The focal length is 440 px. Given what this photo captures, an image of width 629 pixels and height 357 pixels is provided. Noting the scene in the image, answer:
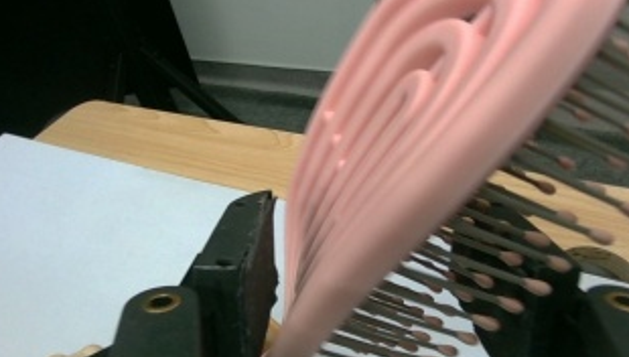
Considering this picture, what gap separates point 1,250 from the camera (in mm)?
338

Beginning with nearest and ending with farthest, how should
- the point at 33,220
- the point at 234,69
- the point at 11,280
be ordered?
the point at 11,280
the point at 33,220
the point at 234,69

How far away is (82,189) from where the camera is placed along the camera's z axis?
37.7 cm

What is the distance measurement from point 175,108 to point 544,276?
1593mm

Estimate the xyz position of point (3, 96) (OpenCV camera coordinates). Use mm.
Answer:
(-854, -224, 1232)

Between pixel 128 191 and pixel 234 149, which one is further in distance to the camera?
pixel 234 149

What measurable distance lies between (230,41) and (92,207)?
1302mm

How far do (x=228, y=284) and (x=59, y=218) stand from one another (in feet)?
1.108

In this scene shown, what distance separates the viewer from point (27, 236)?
0.345 meters

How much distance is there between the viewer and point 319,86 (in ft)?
5.004

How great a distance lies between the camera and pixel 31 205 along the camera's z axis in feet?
1.223

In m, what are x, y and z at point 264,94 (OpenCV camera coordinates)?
(-0.182, -0.309, 1.648)

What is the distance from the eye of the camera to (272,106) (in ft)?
5.182

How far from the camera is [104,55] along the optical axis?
1.440 m

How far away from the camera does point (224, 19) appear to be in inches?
59.05

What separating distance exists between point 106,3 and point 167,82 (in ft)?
0.925

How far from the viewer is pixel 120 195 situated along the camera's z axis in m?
0.362

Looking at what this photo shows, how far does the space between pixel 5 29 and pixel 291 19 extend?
0.776 meters

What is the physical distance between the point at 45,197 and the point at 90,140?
104mm

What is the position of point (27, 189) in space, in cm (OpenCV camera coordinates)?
(-25.2, 1.0, 39.0)

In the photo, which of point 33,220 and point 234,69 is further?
point 234,69

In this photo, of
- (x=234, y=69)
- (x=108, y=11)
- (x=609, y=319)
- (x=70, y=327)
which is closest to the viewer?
(x=609, y=319)

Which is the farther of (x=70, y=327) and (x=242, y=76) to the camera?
(x=242, y=76)
